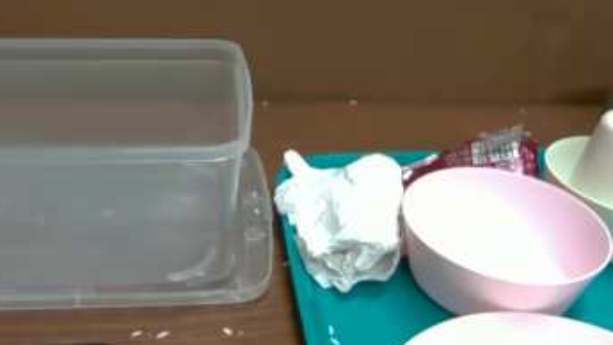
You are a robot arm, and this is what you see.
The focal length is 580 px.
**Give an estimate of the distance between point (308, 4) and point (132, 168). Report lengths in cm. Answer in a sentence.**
Between point (308, 4) and point (132, 168), the distance is 34.0 cm.

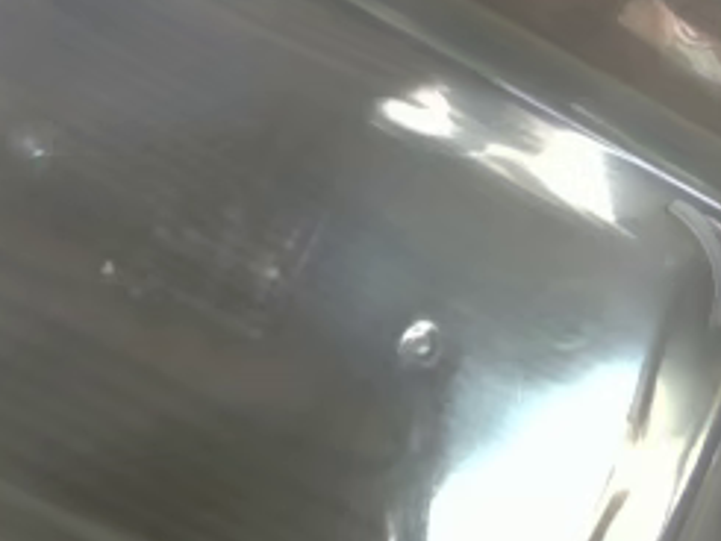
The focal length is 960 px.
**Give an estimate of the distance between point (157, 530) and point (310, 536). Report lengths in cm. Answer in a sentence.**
Between point (157, 530) and point (310, 536), the distance is 4.1 cm.

